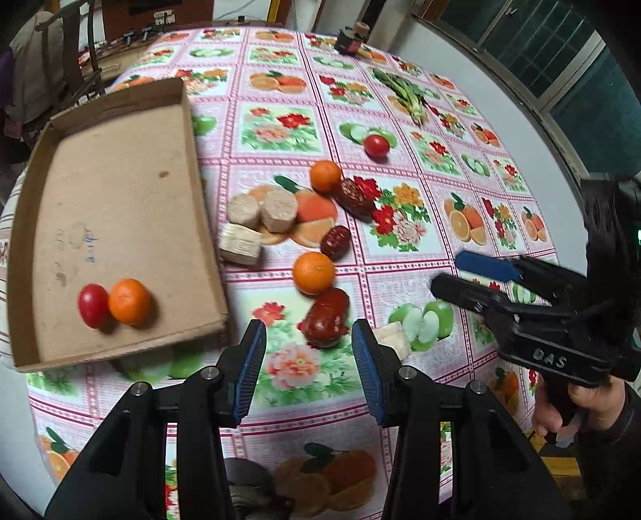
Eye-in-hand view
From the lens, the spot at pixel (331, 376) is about 7.2 inches away.
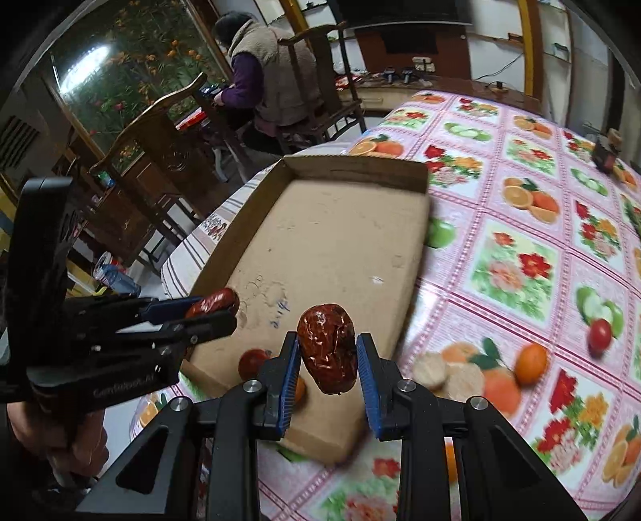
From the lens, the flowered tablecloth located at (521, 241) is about 8.1 inches away.
